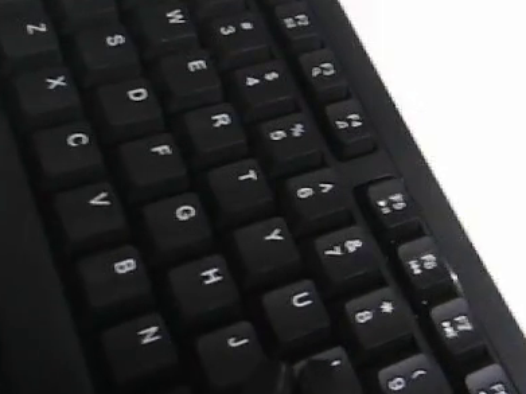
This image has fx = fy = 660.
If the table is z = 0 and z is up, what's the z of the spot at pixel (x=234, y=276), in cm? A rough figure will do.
about 2 centimetres
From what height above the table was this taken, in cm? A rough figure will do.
about 17 centimetres
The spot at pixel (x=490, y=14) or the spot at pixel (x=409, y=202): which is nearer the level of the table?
the spot at pixel (x=490, y=14)
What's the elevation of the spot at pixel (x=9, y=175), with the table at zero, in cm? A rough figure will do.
about 2 centimetres
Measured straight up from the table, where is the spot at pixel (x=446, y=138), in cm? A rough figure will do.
about 0 centimetres
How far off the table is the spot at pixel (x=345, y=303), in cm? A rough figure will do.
about 2 centimetres
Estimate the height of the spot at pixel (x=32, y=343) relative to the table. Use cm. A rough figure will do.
about 2 centimetres
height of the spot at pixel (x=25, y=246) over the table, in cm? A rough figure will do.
about 2 centimetres
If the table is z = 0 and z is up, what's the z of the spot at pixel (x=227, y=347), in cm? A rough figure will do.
about 2 centimetres
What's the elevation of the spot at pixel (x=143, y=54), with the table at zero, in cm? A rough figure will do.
about 2 centimetres
